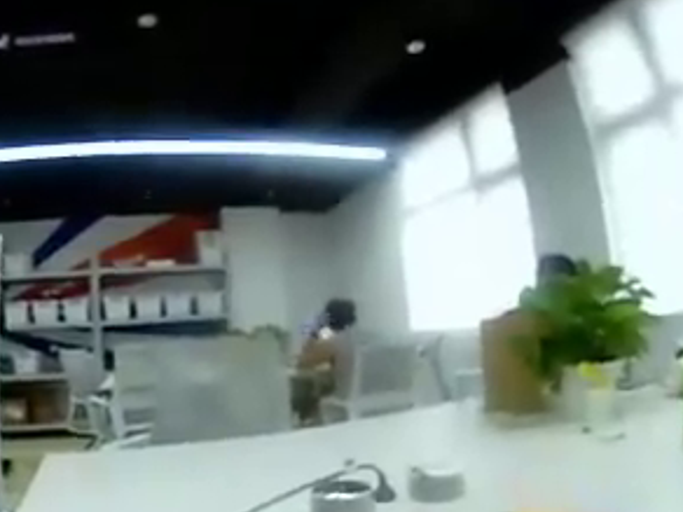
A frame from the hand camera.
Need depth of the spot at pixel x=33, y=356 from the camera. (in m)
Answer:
4.269 m
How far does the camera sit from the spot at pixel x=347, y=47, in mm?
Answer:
3129 mm
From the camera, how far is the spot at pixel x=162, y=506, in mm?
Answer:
640 mm
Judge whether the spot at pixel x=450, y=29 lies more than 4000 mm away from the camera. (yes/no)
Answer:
no
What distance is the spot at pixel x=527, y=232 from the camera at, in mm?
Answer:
3313 mm
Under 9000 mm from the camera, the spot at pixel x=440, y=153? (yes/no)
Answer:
yes
